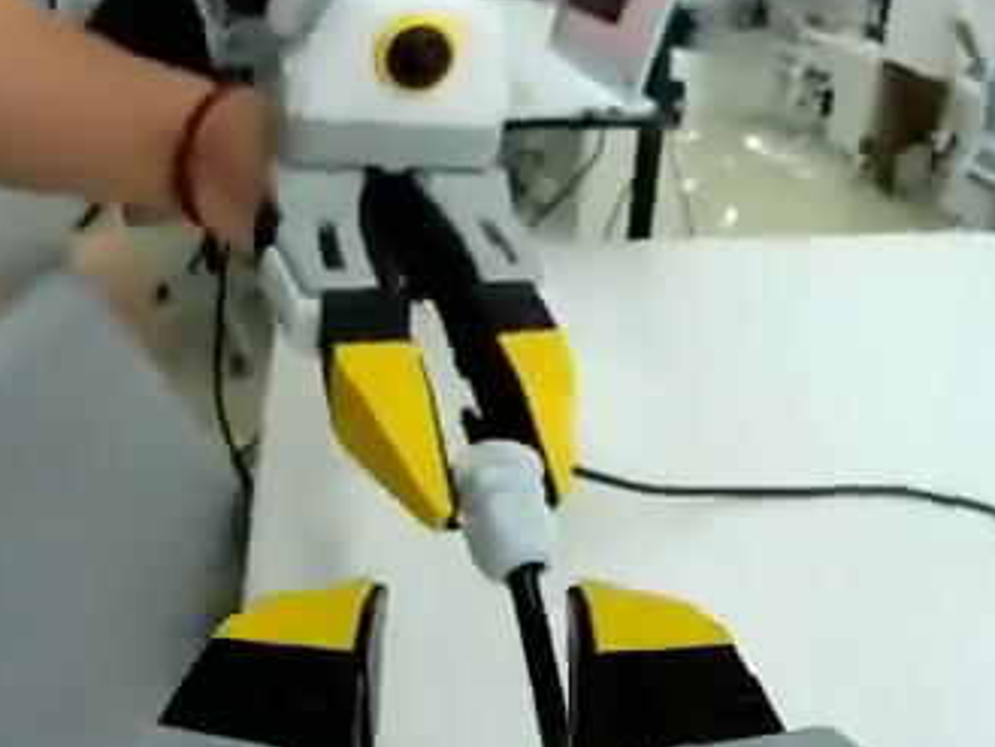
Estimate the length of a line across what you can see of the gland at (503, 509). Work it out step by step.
Real size ≈ 2.0 cm
Endpoints: (457, 520), (546, 499)
Size in pixels = √((546 − 457)² + (520 − 499)²) = 91 px
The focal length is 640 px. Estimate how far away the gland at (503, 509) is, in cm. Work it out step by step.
Depth = focal length × real size / size in pixels = 640 × 2.0 / 91 = 14.1 cm
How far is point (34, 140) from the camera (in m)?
0.255
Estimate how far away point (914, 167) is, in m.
2.967
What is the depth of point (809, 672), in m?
0.240
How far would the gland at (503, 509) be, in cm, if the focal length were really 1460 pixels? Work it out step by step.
Depth = focal length × real size / size in pixels = 1460 × 2.0 / 91 = 32.1 cm
